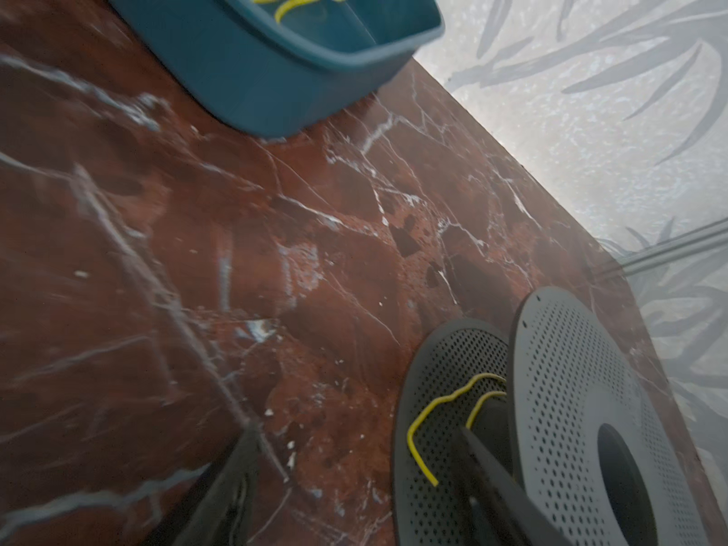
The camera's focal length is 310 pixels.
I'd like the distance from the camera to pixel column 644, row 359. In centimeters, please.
It's about 51.9 cm away.

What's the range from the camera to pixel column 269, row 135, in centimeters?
That's 16.9 cm.

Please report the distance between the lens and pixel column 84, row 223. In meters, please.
Estimated at 0.110 m.

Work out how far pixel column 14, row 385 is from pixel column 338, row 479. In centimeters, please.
They're about 11.6 cm apart.

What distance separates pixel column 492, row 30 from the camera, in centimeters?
It's 38.6 cm away.

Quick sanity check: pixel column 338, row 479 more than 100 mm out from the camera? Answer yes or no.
Yes

